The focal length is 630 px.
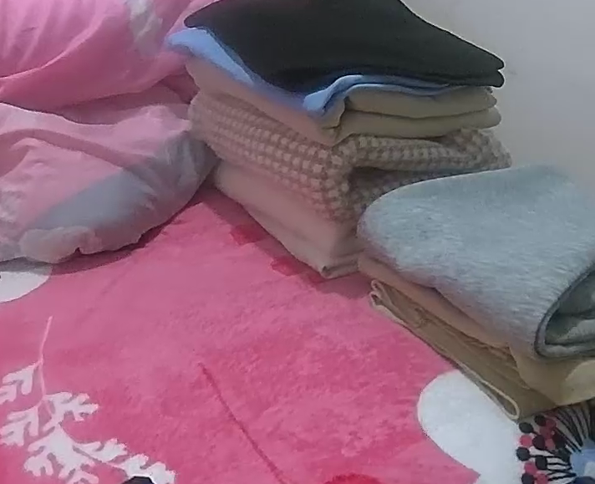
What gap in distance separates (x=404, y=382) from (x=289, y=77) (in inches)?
10.13

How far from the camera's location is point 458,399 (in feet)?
1.39

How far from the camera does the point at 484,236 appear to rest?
1.508ft

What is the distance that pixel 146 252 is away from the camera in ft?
2.12

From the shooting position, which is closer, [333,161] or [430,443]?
[430,443]

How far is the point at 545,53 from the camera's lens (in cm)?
139.3

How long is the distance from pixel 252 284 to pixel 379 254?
13.0cm

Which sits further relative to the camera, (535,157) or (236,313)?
(535,157)

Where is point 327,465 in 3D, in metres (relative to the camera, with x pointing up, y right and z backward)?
(-0.139, 0.017, -0.373)

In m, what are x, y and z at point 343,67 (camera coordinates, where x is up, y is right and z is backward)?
(0.144, 0.035, -0.497)

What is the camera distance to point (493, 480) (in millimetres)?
367

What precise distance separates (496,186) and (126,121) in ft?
1.43

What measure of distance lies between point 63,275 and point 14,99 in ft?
0.70

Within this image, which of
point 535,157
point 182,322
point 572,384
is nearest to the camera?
point 572,384

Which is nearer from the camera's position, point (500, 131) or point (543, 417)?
point (543, 417)

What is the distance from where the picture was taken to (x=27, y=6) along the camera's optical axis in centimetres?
64.1

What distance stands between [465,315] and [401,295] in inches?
3.62

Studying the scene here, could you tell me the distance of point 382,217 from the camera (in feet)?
1.72

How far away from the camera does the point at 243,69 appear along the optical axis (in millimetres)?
551

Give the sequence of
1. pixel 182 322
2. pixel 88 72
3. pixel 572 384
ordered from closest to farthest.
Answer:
1. pixel 572 384
2. pixel 182 322
3. pixel 88 72

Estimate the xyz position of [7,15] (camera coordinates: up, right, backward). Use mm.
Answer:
(267, -332, -625)

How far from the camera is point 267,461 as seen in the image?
37.8cm

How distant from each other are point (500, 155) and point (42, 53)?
1.697 ft
